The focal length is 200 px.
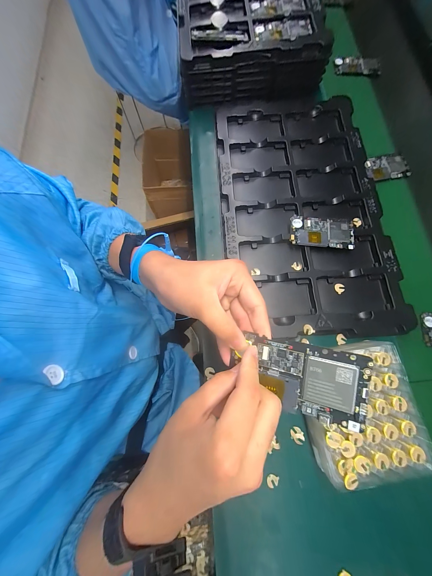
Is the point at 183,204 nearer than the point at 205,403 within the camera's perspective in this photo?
No

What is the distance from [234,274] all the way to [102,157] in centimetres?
153.0

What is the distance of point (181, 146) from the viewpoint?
3.433 ft

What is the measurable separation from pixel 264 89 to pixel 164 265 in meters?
0.54

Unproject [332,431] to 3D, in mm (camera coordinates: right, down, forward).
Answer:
(164, 201, 283)

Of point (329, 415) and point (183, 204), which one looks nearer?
point (329, 415)

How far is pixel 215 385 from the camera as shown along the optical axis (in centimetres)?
19.2

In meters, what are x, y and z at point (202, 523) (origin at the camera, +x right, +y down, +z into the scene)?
(-0.029, 0.525, 0.449)

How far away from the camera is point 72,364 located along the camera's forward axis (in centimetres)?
21.6

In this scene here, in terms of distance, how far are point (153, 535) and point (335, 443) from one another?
0.799 ft

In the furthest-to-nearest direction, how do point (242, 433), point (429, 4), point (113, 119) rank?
1. point (113, 119)
2. point (429, 4)
3. point (242, 433)

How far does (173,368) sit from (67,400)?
0.895 feet

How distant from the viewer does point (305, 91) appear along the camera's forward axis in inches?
18.82

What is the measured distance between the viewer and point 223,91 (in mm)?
485

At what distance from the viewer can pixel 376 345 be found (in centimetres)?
32.1

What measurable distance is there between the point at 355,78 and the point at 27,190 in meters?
0.83

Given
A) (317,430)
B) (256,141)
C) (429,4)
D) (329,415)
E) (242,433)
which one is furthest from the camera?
(429,4)

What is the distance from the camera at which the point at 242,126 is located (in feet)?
1.59

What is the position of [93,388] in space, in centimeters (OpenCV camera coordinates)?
(-14.5, 11.9, 23.8)

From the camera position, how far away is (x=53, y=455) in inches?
7.57

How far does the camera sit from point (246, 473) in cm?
14.2

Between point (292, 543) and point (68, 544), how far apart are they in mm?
313

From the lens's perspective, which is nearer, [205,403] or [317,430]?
[205,403]
